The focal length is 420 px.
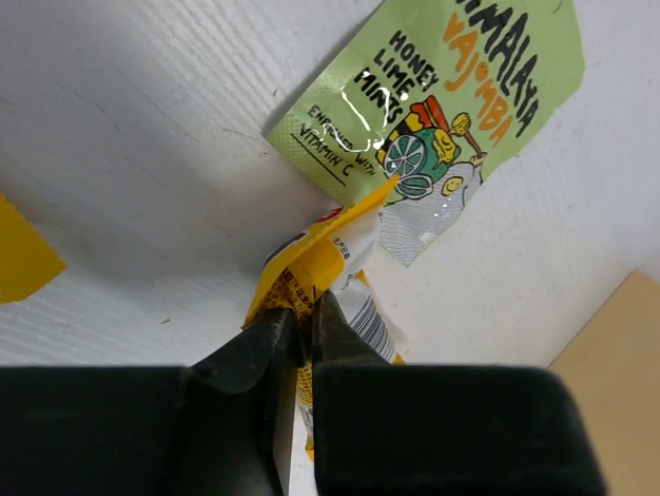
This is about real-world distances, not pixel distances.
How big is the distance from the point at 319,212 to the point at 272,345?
2.75 inches

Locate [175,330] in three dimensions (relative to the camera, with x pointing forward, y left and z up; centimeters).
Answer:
(15.1, 5.7, -3.1)

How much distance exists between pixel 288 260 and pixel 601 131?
17.3 centimetres

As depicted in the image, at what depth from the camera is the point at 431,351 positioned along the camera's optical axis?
23.9 centimetres

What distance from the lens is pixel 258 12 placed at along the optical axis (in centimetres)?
10.9

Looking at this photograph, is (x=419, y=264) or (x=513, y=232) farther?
(x=513, y=232)

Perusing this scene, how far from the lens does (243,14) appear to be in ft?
0.352

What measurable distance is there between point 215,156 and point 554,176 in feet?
0.537

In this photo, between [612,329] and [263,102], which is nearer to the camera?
[263,102]

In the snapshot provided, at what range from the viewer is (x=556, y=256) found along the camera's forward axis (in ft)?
0.799

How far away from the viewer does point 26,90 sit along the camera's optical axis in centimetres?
9.6

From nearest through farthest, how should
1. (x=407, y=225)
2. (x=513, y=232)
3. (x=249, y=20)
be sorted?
1. (x=249, y=20)
2. (x=407, y=225)
3. (x=513, y=232)

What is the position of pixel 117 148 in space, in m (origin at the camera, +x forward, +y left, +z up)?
(0.111, 0.058, 0.027)

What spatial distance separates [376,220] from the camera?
0.146 m

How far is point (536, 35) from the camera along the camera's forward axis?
149 millimetres

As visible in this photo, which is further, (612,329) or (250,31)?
(612,329)

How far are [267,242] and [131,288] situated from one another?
0.156 feet

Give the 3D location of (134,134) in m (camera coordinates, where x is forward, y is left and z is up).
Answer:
(0.111, 0.053, 0.031)

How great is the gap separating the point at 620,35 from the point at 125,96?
0.626ft

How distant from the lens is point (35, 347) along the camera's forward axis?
13.0 centimetres

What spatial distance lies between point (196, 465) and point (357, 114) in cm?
11.6

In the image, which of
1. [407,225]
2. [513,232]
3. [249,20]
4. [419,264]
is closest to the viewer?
[249,20]

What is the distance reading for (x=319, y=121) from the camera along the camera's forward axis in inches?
5.08
